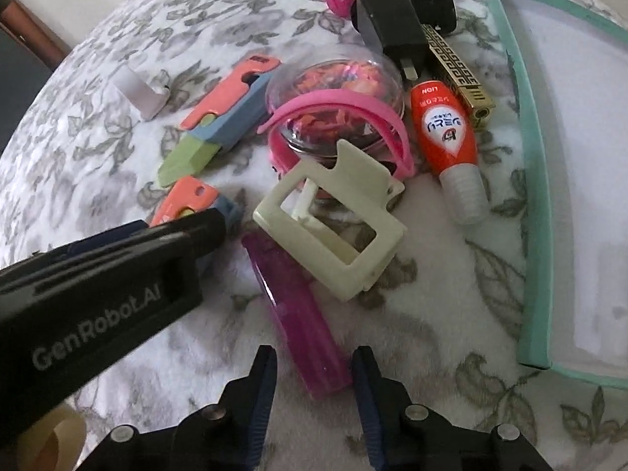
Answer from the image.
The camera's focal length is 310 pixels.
### For a two-finger grasp, how wide is the translucent purple lighter at (323,367)?
The width of the translucent purple lighter at (323,367) is 18 mm.

### How wide is the white clip at (359,181) from the gripper's point of view?
In reality, the white clip at (359,181) is 51 mm wide.

### What does the translucent purple lighter at (323,367) measure lengthwise?
The actual length of the translucent purple lighter at (323,367) is close to 79 mm.

